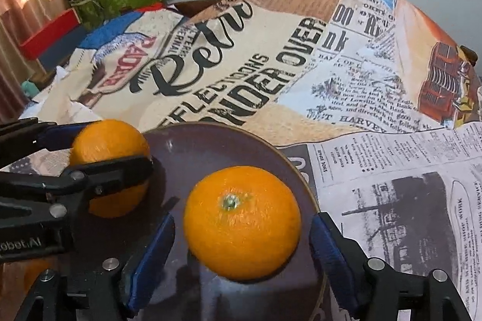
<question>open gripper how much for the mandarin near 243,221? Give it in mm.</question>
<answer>Probably around 62 millimeters.</answer>
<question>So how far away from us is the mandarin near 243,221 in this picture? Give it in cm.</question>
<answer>10.9 centimeters, roughly.</answer>
